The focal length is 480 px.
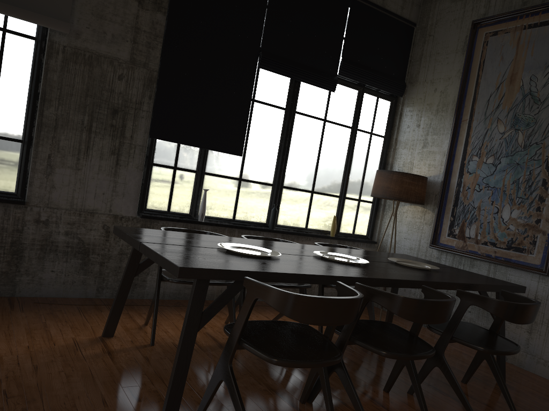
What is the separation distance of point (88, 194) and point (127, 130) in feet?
2.72

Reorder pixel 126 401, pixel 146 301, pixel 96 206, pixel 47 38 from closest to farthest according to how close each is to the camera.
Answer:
pixel 126 401 → pixel 47 38 → pixel 96 206 → pixel 146 301

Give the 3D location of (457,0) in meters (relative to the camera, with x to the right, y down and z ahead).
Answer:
(2.59, -3.13, 6.73)

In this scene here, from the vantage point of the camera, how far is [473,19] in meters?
6.47

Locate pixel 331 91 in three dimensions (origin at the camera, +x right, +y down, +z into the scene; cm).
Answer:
(80, -181, 664)

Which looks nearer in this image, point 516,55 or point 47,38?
point 47,38

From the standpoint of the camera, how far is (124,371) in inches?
141

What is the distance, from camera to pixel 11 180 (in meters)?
4.84

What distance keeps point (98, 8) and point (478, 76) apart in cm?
470

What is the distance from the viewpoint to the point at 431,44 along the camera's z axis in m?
7.05

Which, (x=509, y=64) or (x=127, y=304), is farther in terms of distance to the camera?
(x=509, y=64)

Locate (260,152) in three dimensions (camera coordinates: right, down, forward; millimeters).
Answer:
(-188, -903, 6300)

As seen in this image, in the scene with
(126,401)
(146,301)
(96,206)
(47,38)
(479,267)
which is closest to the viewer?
(126,401)

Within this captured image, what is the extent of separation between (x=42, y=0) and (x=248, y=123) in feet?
8.56

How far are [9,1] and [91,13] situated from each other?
753 millimetres

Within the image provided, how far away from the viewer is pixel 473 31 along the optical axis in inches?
249

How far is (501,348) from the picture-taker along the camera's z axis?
12.7 ft

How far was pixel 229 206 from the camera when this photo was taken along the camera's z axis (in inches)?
243

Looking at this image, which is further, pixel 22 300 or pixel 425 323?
pixel 22 300

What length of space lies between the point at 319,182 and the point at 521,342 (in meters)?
3.26

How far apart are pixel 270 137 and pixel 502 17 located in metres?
3.29

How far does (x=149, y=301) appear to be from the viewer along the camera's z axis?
18.4 feet

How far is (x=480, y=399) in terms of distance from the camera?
424 cm
